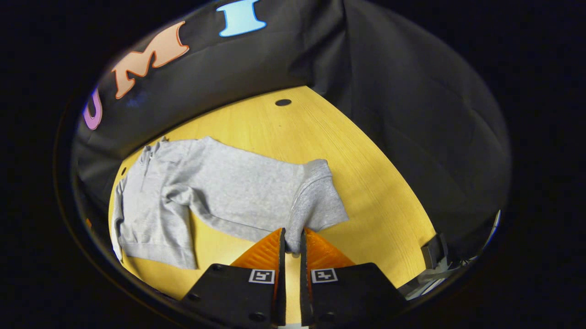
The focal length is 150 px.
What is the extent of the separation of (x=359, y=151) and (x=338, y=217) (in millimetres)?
204

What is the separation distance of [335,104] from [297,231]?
0.779m

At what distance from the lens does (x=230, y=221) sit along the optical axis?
214 millimetres

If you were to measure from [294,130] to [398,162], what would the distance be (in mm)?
611

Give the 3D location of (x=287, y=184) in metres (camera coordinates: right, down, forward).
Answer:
(-0.011, 0.033, 0.257)

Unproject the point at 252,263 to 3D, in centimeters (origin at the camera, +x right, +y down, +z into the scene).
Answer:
(-2.6, 7.0, 7.4)

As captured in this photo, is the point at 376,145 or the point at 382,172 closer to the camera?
the point at 382,172

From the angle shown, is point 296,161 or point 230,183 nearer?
point 230,183

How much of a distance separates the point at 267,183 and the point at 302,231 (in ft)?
0.486

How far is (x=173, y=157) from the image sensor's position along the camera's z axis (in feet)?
1.023

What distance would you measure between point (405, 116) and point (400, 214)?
51.4 cm

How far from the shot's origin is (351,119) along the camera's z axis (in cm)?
80.7

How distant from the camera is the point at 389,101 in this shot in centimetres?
48.2

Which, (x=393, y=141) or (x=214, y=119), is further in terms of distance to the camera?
(x=393, y=141)

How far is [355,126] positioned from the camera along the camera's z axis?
1.156 feet

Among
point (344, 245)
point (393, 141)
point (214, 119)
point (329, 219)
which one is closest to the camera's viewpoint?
point (329, 219)

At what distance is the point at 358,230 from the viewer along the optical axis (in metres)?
0.193

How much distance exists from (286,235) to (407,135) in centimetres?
67.7

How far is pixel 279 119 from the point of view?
404 millimetres

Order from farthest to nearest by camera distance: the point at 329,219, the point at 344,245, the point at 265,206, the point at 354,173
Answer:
the point at 354,173 → the point at 265,206 → the point at 344,245 → the point at 329,219

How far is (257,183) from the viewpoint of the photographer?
262 mm

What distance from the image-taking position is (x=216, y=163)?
30.0cm

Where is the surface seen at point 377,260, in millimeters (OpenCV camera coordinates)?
(129, 159, 153)
